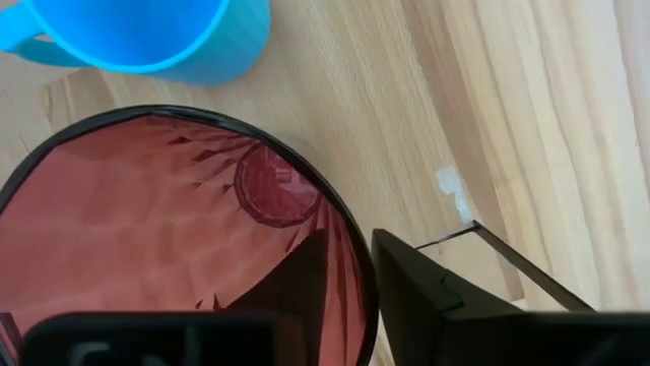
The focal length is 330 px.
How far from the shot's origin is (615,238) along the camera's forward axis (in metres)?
0.283

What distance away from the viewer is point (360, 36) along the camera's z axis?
0.250m

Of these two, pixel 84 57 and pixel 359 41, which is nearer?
pixel 84 57

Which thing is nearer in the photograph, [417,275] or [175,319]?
[175,319]

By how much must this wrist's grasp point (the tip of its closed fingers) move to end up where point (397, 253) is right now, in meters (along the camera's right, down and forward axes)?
(0.009, -0.001, -0.023)

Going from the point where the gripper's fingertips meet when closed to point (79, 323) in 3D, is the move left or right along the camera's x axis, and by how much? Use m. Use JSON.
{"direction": "left", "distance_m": 0.037}

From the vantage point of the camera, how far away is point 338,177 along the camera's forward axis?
27.3cm

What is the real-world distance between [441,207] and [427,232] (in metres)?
0.024

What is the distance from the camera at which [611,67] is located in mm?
255

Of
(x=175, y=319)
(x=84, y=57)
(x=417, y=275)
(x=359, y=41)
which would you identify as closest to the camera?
(x=175, y=319)

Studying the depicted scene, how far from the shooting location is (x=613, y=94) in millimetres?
259

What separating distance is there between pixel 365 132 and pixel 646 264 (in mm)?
276

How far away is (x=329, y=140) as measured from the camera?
0.265 m

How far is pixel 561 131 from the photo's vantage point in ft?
0.870

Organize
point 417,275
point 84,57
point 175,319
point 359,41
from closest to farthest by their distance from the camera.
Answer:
point 175,319 → point 417,275 → point 84,57 → point 359,41

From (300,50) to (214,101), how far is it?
7.8 cm

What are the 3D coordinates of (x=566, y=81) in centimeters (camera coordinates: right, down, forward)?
(19.2, -8.1, 25.8)

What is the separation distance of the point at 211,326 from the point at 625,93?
13.71 inches

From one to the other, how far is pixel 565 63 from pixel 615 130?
0.071 m

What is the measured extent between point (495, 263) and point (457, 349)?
0.269 m

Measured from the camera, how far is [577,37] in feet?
0.823

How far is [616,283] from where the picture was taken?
0.291 meters

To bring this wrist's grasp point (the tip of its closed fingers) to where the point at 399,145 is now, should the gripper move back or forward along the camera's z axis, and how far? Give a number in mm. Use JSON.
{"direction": "forward", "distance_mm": 159}

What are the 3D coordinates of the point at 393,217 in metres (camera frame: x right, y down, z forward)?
(0.060, 0.027, 0.280)

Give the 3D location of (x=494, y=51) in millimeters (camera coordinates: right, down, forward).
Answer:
(133, -103, 253)

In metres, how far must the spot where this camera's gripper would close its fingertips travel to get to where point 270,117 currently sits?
0.176

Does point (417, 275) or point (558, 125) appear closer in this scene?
point (417, 275)
